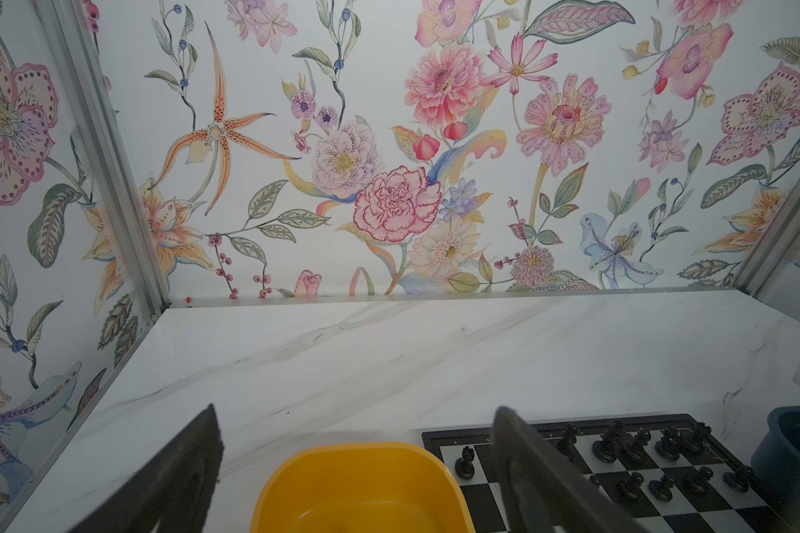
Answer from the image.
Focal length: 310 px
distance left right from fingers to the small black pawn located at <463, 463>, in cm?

My estimate is 10.6 centimetres to the right.

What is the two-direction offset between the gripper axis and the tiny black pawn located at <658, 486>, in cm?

You'd move 28.2 centimetres to the right and 22.2 centimetres down.

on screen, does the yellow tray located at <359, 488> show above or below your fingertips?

The yellow tray located at <359, 488> appears below the fingertips in the 2D image.

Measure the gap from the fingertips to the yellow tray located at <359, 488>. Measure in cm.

Estimated at 24.7 centimetres.

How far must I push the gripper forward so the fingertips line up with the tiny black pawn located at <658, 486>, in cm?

It's 9.9 centimetres.

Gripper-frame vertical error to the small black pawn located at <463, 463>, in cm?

The gripper should go 22.0 centimetres down.

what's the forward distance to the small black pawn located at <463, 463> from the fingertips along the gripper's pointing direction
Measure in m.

Still 0.119 metres.

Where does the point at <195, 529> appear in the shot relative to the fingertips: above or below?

The point at <195, 529> appears below the fingertips in the shot.

